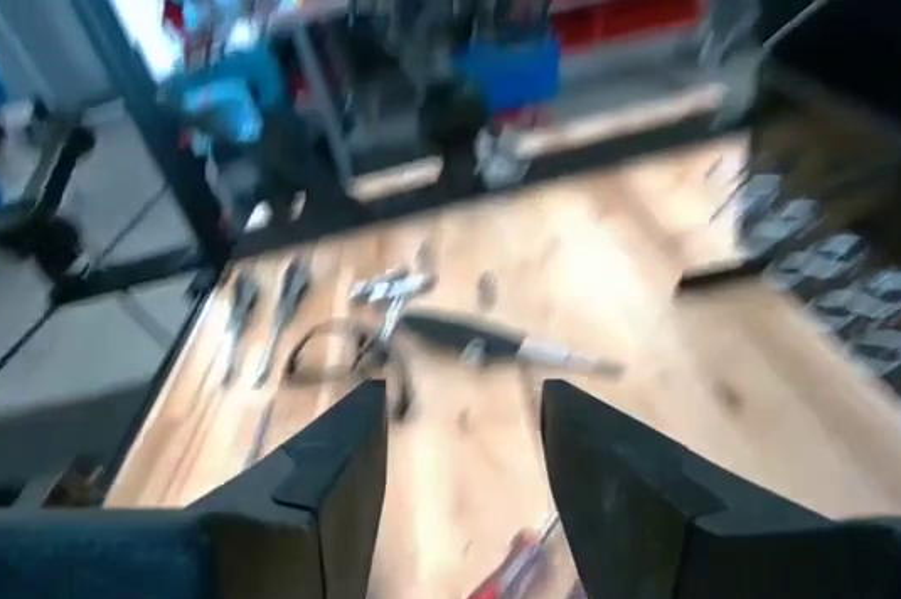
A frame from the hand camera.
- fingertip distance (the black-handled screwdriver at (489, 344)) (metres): 0.36
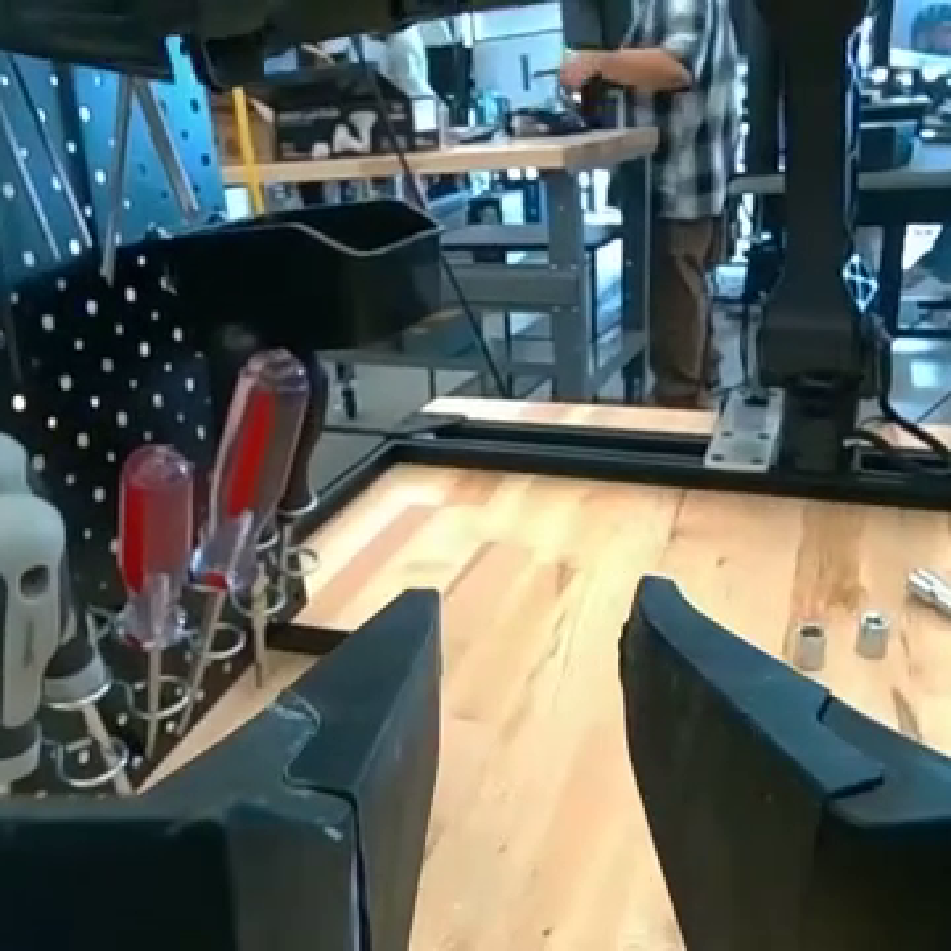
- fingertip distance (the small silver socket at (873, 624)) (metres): 0.44
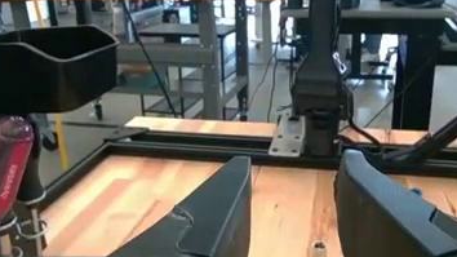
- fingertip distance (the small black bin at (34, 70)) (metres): 0.26
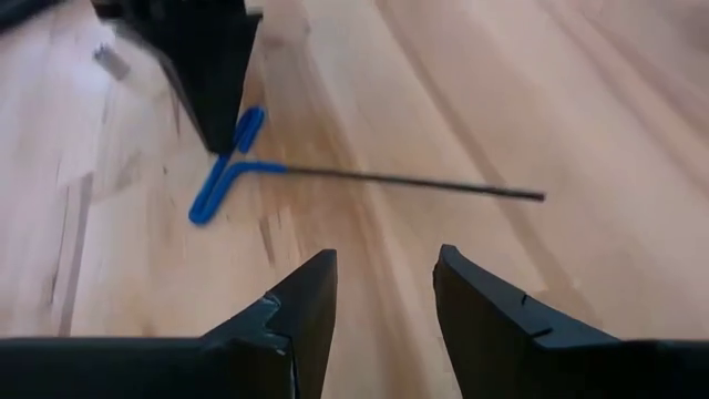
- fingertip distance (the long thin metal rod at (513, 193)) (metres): 0.07
